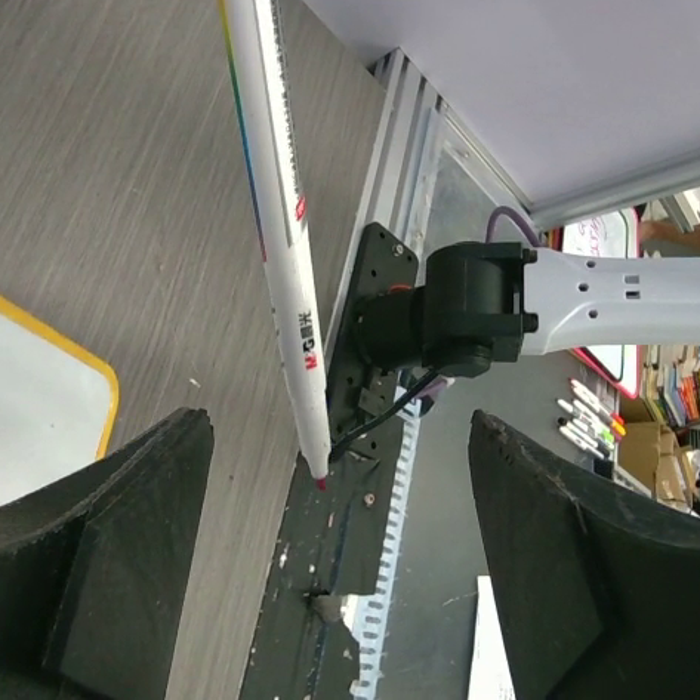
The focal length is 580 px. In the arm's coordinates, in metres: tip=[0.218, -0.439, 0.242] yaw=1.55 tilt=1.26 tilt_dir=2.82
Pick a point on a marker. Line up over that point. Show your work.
Marker: pixel (249, 11)
Where the gripper would land: (48, 462)
Offset right in the picture ≈ -0.058 m (as if seen from straight overhead; perspective puts the point's pixel right of the landing spot)
Offset up in the picture ≈ 0.060 m
Picture right, in the arm's axes = (cos(yaw), sin(yaw)) = (cos(1.55), sin(1.55)) = (0.021, 1.000)
Picture up, in the arm's axes = (-sin(yaw), cos(yaw)) = (-1.000, 0.021)
Move = offset right * picture right + offset up * picture up = -0.058 * (0.021, 1.000) + 0.060 * (-1.000, 0.021) = (-0.061, -0.057) m
Target = tip + move = (0.218, -0.439) + (-0.061, -0.057) = (0.157, -0.496) m
Distance to move = sqrt((-0.061)^2 + (-0.057)^2) = 0.083 m
Lined up before the move (within 0.02 m)? 0.083 >= 0.02, so no
